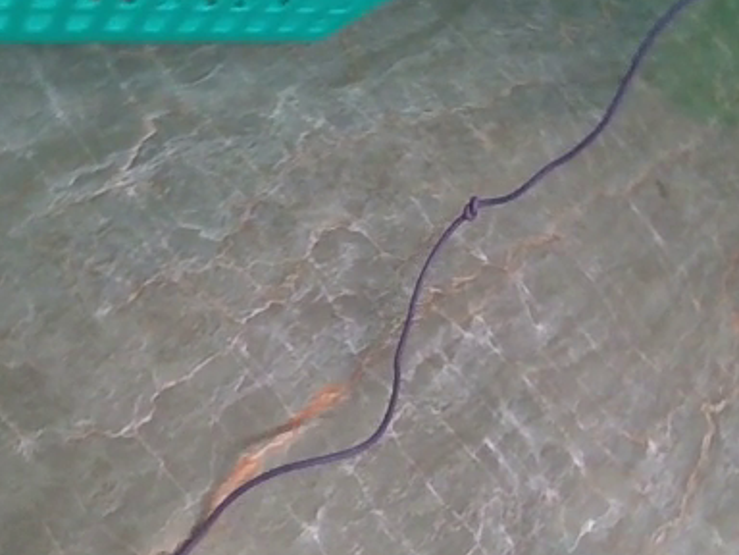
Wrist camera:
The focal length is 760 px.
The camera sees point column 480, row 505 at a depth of 23.1 cm.
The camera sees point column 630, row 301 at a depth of 29.2 cm.
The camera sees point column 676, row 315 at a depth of 30.2 cm.
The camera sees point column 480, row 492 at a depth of 23.2 cm.
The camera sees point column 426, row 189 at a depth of 26.2 cm.
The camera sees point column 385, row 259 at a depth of 24.4 cm.
